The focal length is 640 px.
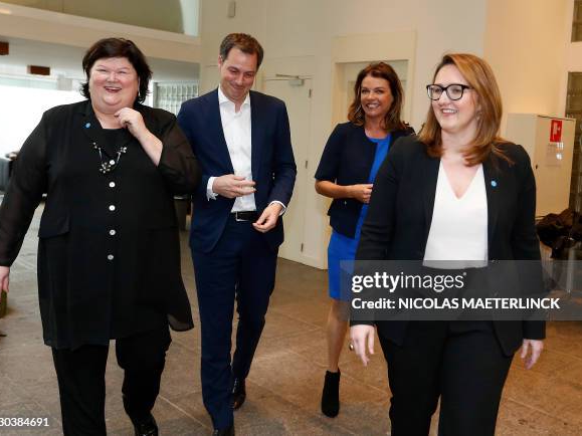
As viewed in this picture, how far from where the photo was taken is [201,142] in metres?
2.84

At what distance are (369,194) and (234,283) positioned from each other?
0.74m

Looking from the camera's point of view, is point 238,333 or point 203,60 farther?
point 203,60

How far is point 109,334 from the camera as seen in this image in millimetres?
2310

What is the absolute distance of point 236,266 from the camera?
287cm

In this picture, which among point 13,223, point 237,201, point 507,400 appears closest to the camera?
point 13,223

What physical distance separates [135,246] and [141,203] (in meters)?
0.16

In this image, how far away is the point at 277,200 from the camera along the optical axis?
2861 millimetres

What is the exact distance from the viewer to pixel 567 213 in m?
5.70

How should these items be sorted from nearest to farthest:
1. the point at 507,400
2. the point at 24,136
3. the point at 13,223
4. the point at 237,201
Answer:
the point at 13,223, the point at 237,201, the point at 507,400, the point at 24,136

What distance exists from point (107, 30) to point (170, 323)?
643 cm

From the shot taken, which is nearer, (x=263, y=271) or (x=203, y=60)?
(x=263, y=271)

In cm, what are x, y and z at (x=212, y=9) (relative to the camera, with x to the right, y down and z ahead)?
(-104, -278, 851)

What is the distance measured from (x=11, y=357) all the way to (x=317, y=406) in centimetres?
195

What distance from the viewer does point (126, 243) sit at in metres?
2.31

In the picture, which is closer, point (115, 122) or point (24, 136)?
point (115, 122)

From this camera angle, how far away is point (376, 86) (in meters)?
3.06

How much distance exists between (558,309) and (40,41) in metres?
6.37

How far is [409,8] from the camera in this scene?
6102 millimetres

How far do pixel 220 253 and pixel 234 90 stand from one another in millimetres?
718

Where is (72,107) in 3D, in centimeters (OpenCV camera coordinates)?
(-80, -40, 233)

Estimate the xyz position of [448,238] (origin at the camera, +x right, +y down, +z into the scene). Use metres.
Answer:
(0.49, 0.06, 1.99)

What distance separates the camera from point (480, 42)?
217 inches
